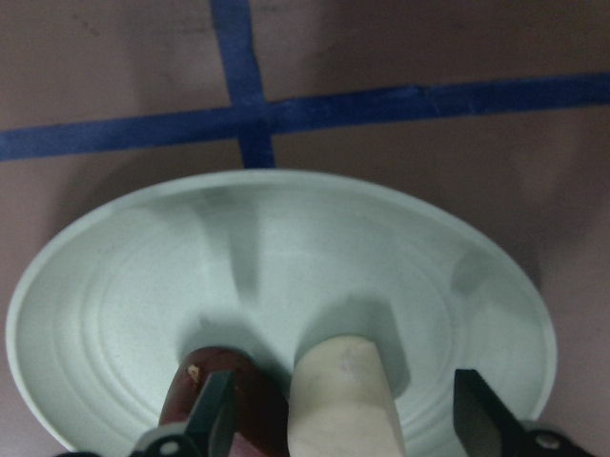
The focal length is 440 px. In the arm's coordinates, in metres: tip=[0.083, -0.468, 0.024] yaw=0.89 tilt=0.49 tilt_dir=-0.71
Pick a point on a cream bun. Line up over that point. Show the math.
Cream bun: at (339, 381)
Where the gripper would land: (341, 388)
Gap right in the picture ≈ -0.001 m
Gap up in the picture ≈ 0.004 m
Picture right, in the arm's axes = (cos(yaw), sin(yaw)) = (cos(0.89), sin(0.89)) = (0.629, 0.777)
Picture up, in the arm's axes = (-sin(yaw), cos(yaw)) = (-0.777, 0.629)
Move = gap right × picture right + gap up × picture up = -0.001 × (0.629, 0.777) + 0.004 × (-0.777, 0.629) = (-0.004, 0.002) m
Target = tip + move = (0.083, -0.468) + (-0.004, 0.002) = (0.079, -0.466) m
Length of the move = √((-0.004)² + 0.002²) = 0.004 m
Already lined up (within 0.02 m)? 0.004 < 0.02, so yes
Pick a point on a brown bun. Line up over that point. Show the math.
Brown bun: at (252, 399)
Where the gripper would land: (341, 388)
Gap right in the picture ≈ -0.035 m
Gap up in the picture ≈ -0.013 m
Picture right, in the arm's axes = (cos(yaw), sin(yaw)) = (cos(0.89), sin(0.89)) = (0.629, 0.777)
Picture up, in the arm's axes = (-sin(yaw), cos(yaw)) = (-0.777, 0.629)
Move = gap right × picture right + gap up × picture up = -0.035 × (0.629, 0.777) + (-0.013) × (-0.777, 0.629) = (-0.012, -0.035) m
Target = tip + move = (0.083, -0.468) + (-0.012, -0.035) = (0.071, -0.503) m
Length of the move = √((-0.012)² + (-0.035)²) = 0.037 m
Already lined up (within 0.02 m)? 0.037 ≥ 0.02, so no
